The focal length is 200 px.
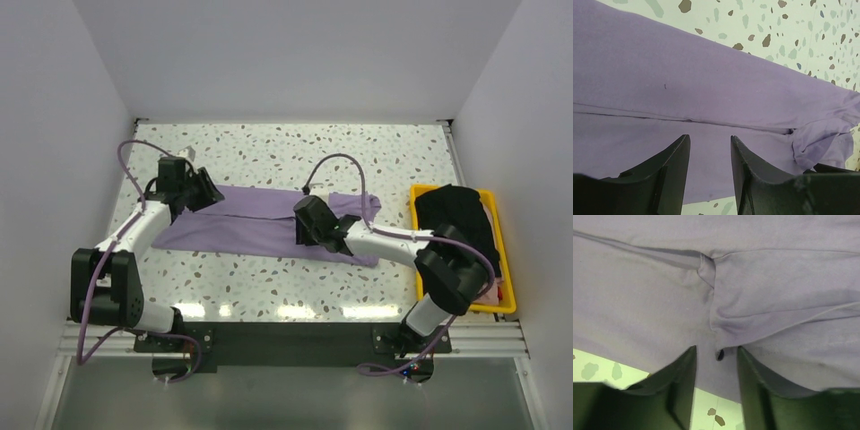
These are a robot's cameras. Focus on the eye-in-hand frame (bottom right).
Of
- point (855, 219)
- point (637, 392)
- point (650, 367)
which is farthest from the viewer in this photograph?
point (650, 367)

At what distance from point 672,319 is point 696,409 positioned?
0.099 m

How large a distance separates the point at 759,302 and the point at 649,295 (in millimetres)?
107

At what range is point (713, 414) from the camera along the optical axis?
201 mm

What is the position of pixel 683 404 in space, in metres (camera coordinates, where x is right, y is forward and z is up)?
(-0.016, 0.091, -0.039)

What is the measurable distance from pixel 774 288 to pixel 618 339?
6.56 inches

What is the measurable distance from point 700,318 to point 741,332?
1.84 inches

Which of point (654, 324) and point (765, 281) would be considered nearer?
point (765, 281)

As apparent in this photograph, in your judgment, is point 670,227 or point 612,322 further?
point 612,322

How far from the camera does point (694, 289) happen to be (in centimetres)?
18.2

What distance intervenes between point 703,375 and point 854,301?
14.9cm

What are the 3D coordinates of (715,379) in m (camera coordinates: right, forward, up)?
(-0.001, 0.194, -0.057)

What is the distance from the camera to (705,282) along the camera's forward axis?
0.177 metres

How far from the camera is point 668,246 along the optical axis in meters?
0.181

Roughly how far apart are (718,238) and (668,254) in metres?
0.049

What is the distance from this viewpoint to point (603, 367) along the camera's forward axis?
217 mm

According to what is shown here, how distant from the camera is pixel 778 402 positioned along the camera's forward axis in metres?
0.049

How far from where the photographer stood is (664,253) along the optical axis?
0.601ft

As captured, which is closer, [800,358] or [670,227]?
[800,358]

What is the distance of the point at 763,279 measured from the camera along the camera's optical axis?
170 mm

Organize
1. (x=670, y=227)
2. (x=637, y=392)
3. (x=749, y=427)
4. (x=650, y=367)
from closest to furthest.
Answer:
(x=637, y=392) → (x=749, y=427) → (x=670, y=227) → (x=650, y=367)

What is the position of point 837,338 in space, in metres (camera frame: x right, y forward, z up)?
(0.096, 0.151, -0.013)

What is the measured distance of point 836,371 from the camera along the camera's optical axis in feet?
0.488
